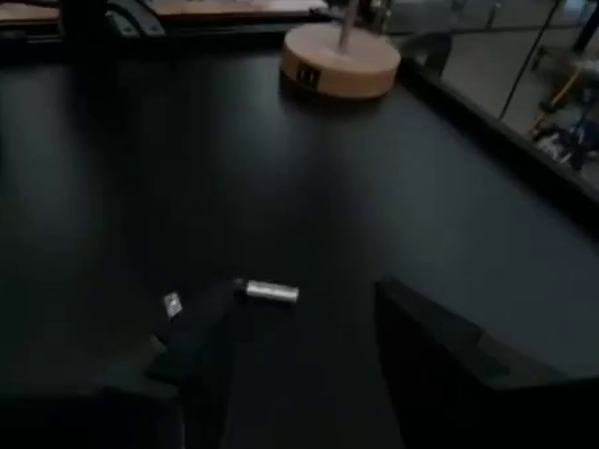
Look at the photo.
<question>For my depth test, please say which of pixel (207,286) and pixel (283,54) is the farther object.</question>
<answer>pixel (283,54)</answer>
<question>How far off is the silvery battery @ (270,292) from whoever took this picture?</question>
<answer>~0.272 m</answer>
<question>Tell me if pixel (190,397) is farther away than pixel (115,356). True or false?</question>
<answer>false</answer>
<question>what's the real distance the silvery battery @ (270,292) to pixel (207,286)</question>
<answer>~0.041 m</answer>
